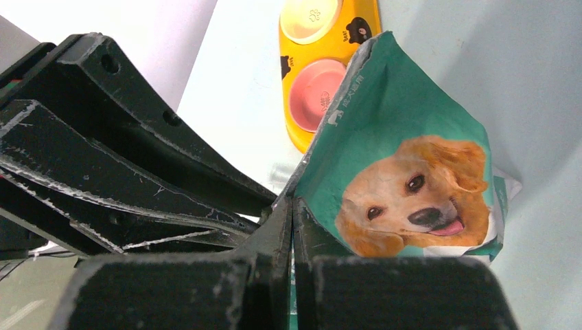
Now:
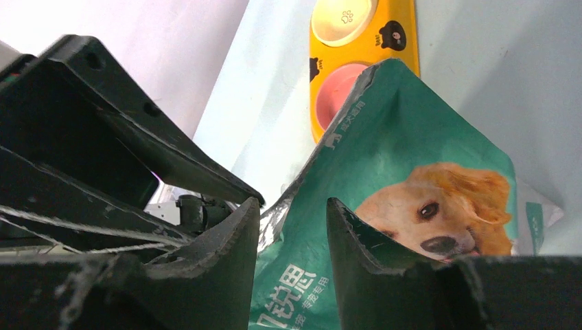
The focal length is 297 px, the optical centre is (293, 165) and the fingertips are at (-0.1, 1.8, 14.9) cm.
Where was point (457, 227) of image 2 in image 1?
[441, 198]
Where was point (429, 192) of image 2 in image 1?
[416, 165]
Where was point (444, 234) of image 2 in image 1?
[430, 206]
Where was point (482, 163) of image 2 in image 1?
[461, 134]
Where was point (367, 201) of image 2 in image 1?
[358, 177]
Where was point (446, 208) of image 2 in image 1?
[431, 180]
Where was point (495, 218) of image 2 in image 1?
[475, 187]
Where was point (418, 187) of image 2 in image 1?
[405, 160]
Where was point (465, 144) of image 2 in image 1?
[446, 116]
